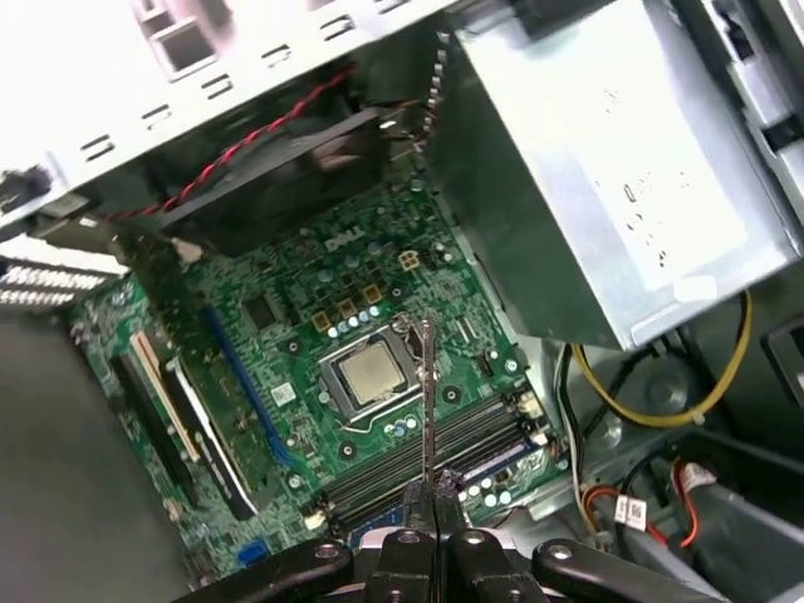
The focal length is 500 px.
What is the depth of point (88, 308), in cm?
31.6
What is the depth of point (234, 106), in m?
0.16
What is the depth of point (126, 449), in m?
0.31
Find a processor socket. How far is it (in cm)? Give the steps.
Position in the image: (369, 377)
Endpoints: (328, 389), (412, 358)
Size in the image = √((412 - 328)² + (389 - 358)²) = 90 px
Physical size ≈ 5.7 cm
Distance from the camera = focal length · physical size / size in the image = 500 · 5.7 / 90 = 31.7 cm
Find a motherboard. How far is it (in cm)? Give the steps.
Position in the image: (258, 373)
Endpoints: (120, 418), (505, 335)
Size in the image = √((505 - 120)² + (418 - 335)²) = 394 px
Physical size ≈ 25.3 cm
Distance from the camera = focal length · physical size / size in the image = 500 · 25.3 / 394 = 32.1 cm
